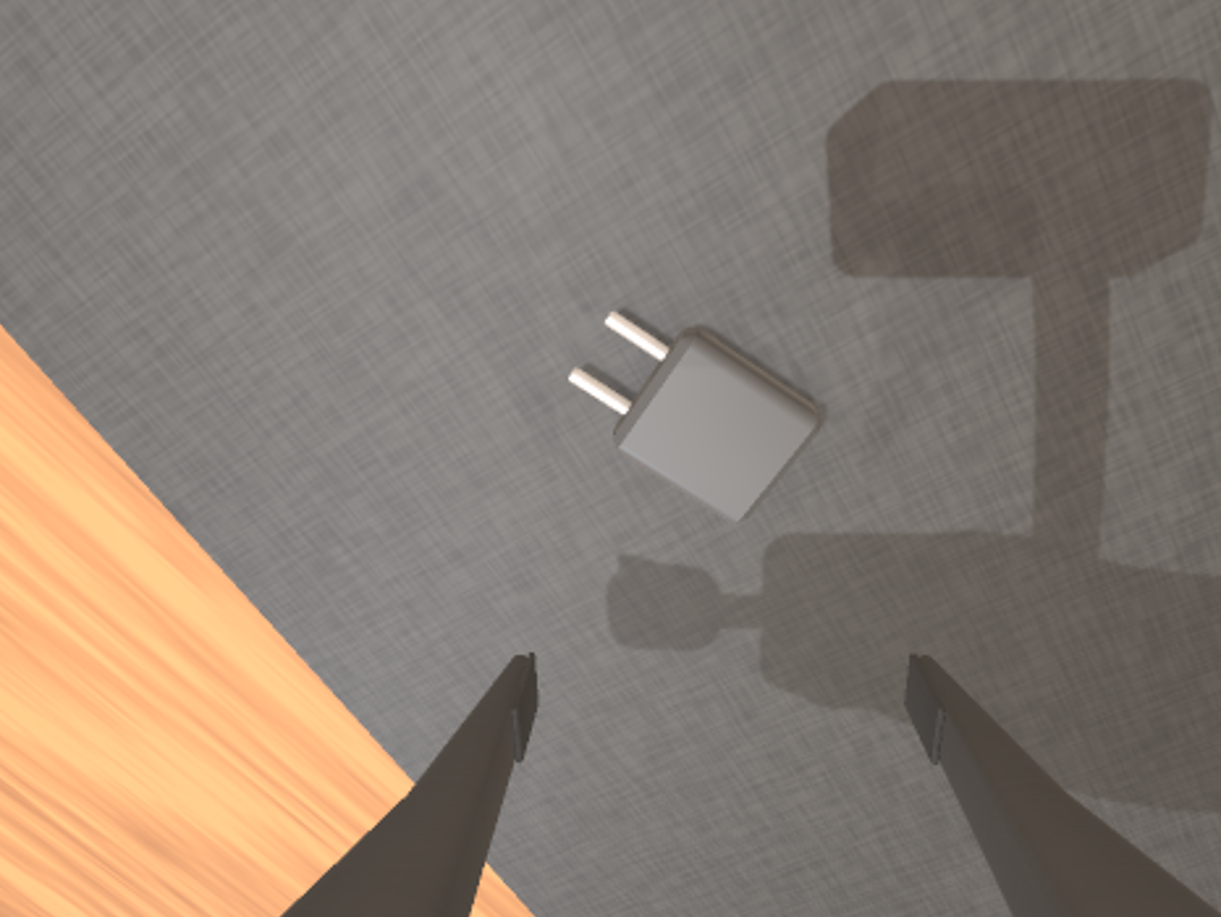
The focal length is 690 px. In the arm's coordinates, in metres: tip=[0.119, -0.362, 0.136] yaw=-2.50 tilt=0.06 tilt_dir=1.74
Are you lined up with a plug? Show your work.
Plug: pixel (708, 420)
Spot straight below the gripper: (714, 545)
Offset right in the image ~ -0.003 m
Offset up in the image ~ 0.048 m
Image right, in the arm's axes = (cos(yaw), sin(yaw)) = (cos(-2.50), sin(-2.50)) = (-0.801, -0.598)
Image up, in the arm's axes = (-sin(yaw), cos(yaw)) = (0.598, -0.801)
Move = offset right * image right + offset up * image up = -0.003 * (-0.801, -0.598) + 0.048 * (0.598, -0.801) = (0.031, -0.037) m
Goal = tip + move = (0.119, -0.362) + (0.031, -0.037) = (0.150, -0.399) m
Distance to move = sqrt(0.031**2 + (-0.037)**2) = 0.048 m
Lined up (within 0.02 m)? 0.048 >= 0.02, so no
